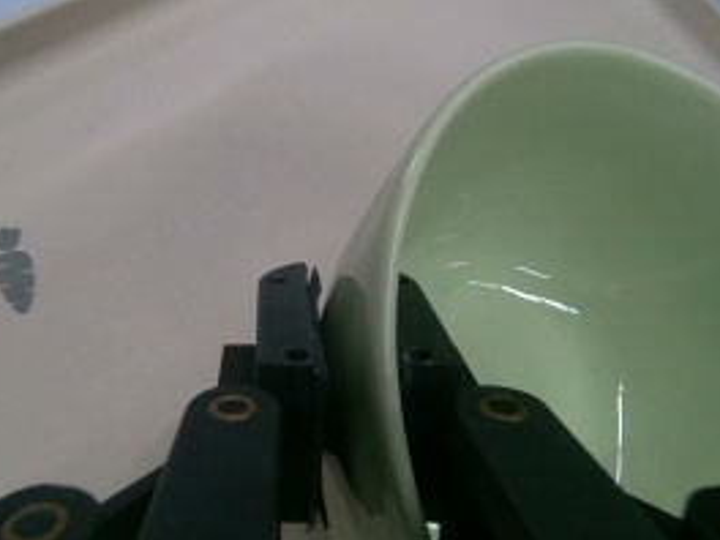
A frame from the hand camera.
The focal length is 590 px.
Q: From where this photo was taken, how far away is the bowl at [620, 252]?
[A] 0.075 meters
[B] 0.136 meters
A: B
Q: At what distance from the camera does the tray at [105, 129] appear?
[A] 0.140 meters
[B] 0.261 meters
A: A
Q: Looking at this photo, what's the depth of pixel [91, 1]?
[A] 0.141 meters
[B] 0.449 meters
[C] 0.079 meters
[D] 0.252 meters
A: A
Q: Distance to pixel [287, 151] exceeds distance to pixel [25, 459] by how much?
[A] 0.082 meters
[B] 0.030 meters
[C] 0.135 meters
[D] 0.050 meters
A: D
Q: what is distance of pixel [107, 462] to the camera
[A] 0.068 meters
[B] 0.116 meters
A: B
